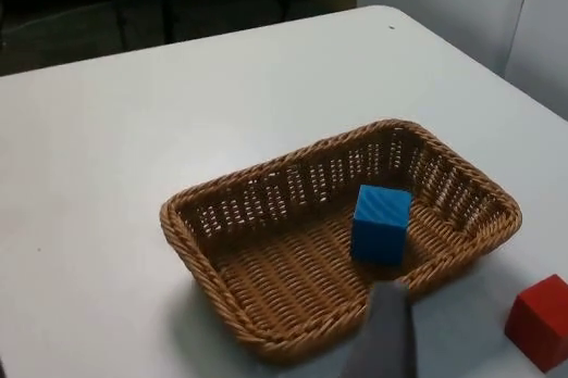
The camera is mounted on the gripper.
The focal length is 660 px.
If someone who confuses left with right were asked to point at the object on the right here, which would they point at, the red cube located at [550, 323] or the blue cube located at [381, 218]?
the blue cube
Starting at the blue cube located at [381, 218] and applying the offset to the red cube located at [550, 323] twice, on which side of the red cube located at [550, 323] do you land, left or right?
right
